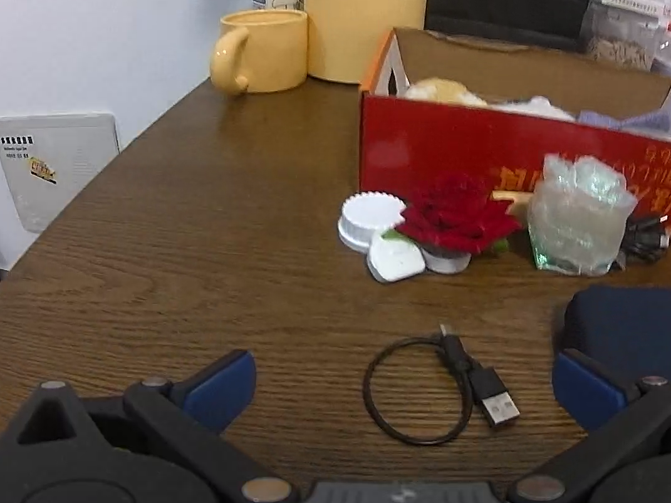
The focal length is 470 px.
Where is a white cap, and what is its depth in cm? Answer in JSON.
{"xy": [368, 213], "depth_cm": 25.7}
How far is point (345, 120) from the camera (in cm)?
40.7
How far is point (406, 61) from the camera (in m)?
0.460
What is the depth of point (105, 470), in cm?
5.4
